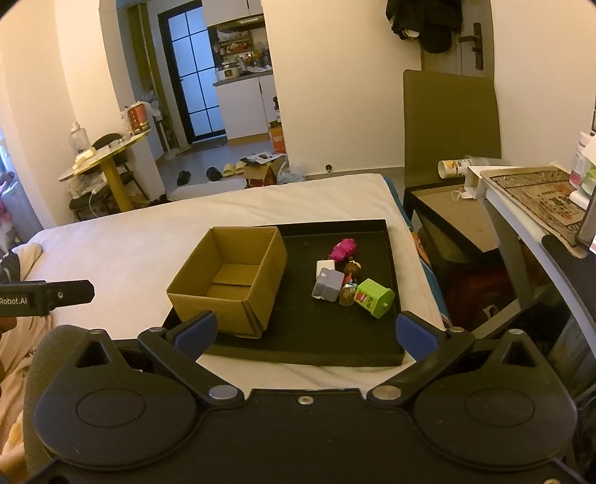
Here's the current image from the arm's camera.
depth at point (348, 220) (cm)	63.3
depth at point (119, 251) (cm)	73.8
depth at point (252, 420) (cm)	4.7
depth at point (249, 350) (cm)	40.0
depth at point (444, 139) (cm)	81.5
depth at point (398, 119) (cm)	158.8
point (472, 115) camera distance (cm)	77.3
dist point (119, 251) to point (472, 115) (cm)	126.6
